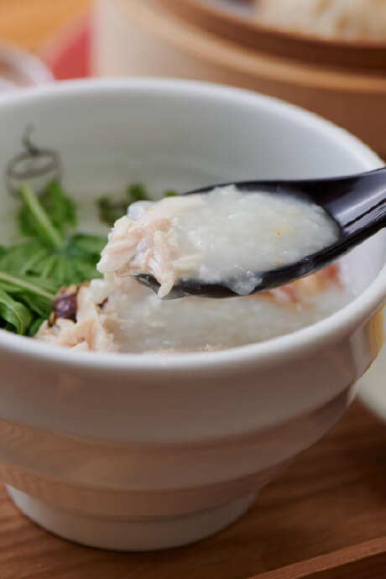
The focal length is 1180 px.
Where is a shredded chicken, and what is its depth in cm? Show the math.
Pixel: (149, 245)
Edge pixels: (102, 273), (202, 202)
Size in pixels = √((202 - 102)² + (273 - 202)²) = 123 px
Actual size ≈ 3.6 cm
Depth = focal length · actual size / size in pixels = 1180 · 3.6 / 123 = 34.5 cm
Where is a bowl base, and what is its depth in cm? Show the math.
Pixel: (129, 527)
Edge pixels: (22, 512), (237, 519)
Size in pixels = √((237 - 22)² + (519 - 512)²) = 215 px
Actual size ≈ 6.4 cm
Depth = focal length · actual size / size in pixels = 1180 · 6.4 / 215 = 35.1 cm
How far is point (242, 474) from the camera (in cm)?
32.2
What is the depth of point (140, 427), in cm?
30.0
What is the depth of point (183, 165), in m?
0.455
